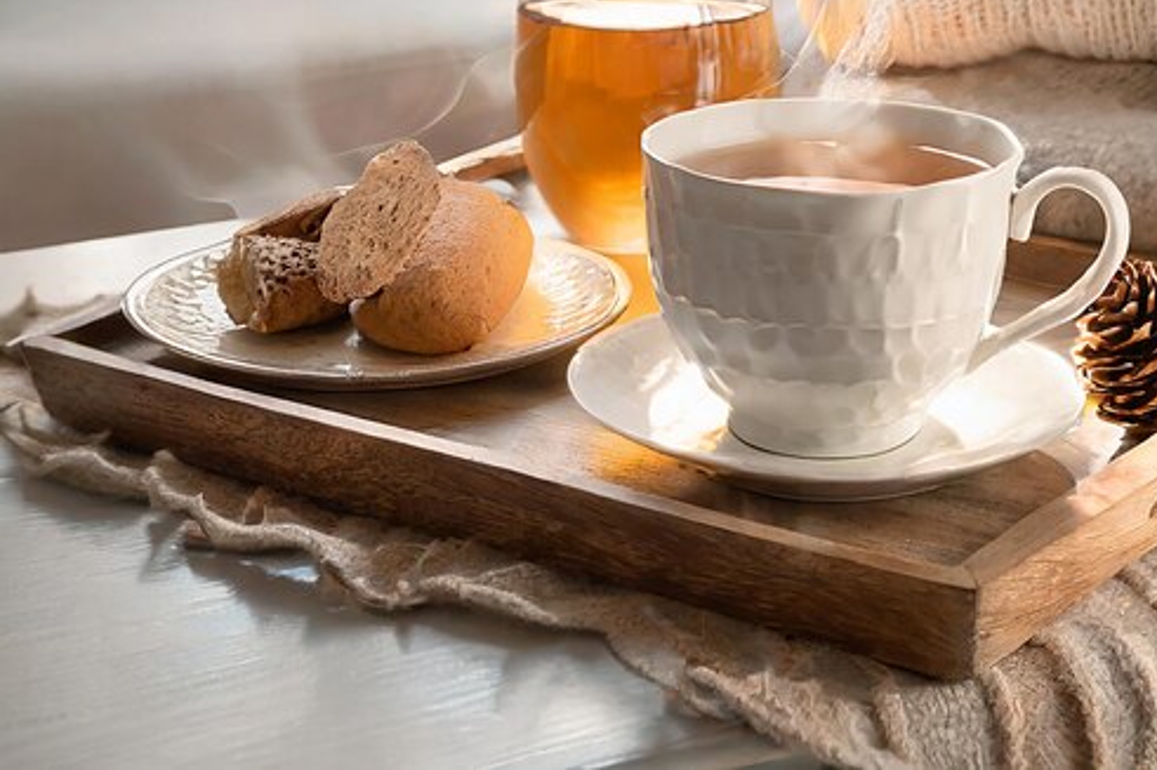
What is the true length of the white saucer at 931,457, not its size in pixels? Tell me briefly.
The longest measurement of the white saucer at 931,457 is around 13.7 centimetres.
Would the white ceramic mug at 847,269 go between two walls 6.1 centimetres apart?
nope
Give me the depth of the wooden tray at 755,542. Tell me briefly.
The camera sees the wooden tray at 755,542 at a depth of 78.8 centimetres.
